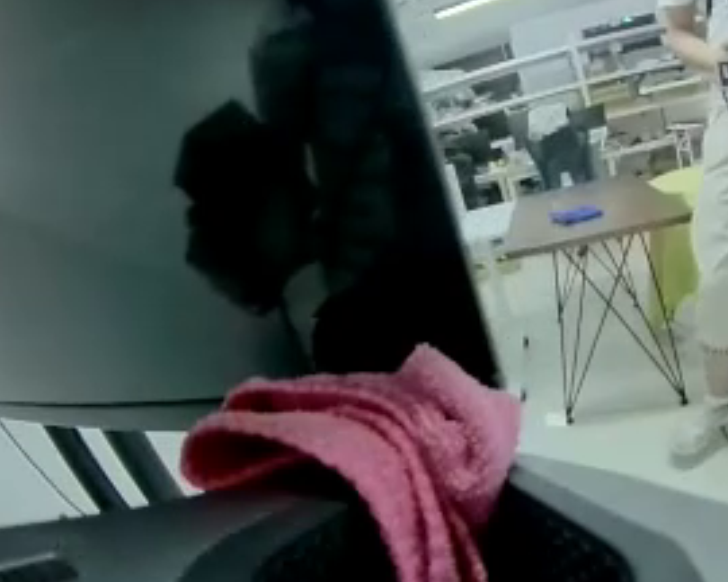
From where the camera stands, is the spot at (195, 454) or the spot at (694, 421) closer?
It's the spot at (195, 454).
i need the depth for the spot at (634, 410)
About 4.1ft from the camera.
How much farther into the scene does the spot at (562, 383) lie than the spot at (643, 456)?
Estimated 1.6ft.
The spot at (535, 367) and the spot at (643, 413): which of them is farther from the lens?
My answer is the spot at (535, 367).
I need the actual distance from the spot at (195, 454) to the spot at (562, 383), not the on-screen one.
About 5.7ft apart.
